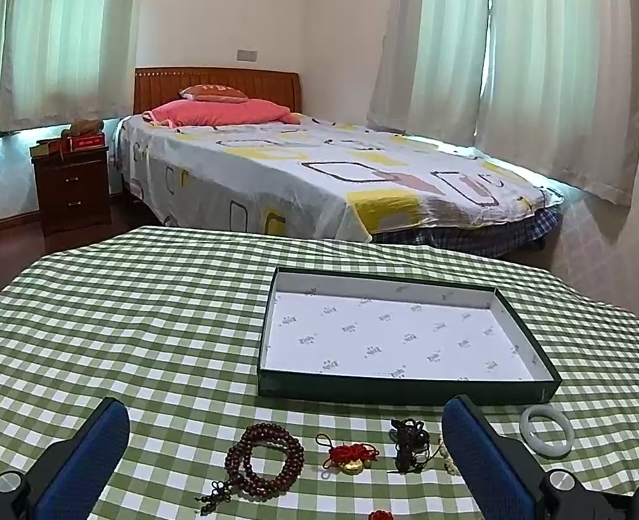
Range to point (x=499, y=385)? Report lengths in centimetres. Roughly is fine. The depth is 34 cm.
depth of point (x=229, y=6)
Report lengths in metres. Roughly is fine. The depth is 2.35 m.
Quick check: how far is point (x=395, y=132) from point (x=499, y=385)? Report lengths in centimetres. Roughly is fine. Looks like 218 cm.
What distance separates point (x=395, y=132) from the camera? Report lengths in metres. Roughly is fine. Depth: 2.28 m.
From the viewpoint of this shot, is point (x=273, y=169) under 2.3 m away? yes
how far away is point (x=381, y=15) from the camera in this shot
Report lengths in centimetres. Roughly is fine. It's roughly 219 cm from the lens.
